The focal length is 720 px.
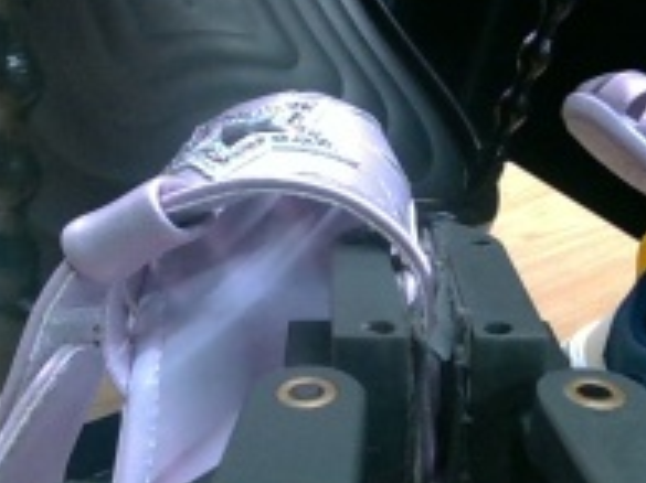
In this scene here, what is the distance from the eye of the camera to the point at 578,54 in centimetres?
135.8

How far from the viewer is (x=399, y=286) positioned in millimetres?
100

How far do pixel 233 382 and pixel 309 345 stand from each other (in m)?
0.028

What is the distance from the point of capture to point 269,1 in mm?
376

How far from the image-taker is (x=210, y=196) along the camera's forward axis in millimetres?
124

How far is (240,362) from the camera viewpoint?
0.122 metres

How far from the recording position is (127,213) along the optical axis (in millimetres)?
123

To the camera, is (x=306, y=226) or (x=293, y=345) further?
(x=306, y=226)

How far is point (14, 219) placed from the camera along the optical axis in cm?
21.0

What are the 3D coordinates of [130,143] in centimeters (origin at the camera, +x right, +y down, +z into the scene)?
(-7.4, -3.7, 28.7)

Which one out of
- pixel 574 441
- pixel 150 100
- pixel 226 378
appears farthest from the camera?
pixel 150 100

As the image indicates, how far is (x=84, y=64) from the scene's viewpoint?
0.976 feet

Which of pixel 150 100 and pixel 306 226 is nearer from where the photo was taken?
pixel 306 226

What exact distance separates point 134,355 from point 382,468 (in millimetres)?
57

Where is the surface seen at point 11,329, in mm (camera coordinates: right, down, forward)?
(-94, 27, 221)

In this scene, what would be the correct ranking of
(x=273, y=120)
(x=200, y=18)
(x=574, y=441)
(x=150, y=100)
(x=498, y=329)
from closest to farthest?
(x=574, y=441), (x=498, y=329), (x=273, y=120), (x=150, y=100), (x=200, y=18)

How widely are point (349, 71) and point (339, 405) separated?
1.074ft

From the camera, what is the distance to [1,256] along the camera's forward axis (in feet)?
0.706

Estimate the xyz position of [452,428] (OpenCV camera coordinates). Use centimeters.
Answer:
(1.6, 2.4, 8.9)

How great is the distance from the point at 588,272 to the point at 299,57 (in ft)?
1.025

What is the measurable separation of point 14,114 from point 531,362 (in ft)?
0.516

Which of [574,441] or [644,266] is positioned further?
[644,266]
